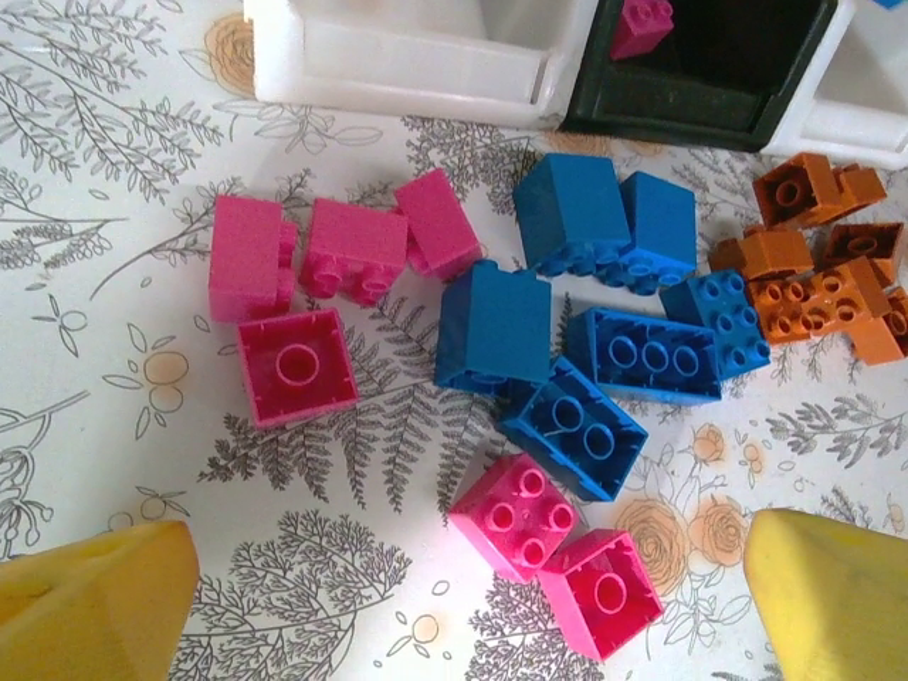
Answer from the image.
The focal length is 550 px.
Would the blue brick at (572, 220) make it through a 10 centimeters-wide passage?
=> yes
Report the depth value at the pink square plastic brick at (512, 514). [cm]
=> about 18.2 centimeters
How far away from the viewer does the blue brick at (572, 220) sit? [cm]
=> about 21.5 centimeters
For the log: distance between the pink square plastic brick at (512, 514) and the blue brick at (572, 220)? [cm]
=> about 11.2 centimeters
